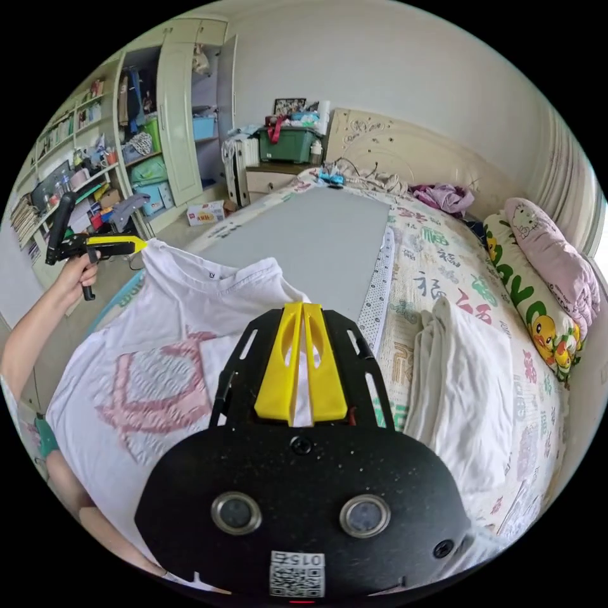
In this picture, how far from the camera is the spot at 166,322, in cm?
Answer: 31.5 centimetres
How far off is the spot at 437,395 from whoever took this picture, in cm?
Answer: 23.2 centimetres
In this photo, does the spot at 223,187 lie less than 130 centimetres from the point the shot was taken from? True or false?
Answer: False
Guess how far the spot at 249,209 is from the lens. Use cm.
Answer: 73.7 centimetres
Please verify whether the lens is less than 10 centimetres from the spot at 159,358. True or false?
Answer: False
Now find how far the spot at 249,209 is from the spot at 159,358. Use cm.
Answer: 72.0 centimetres
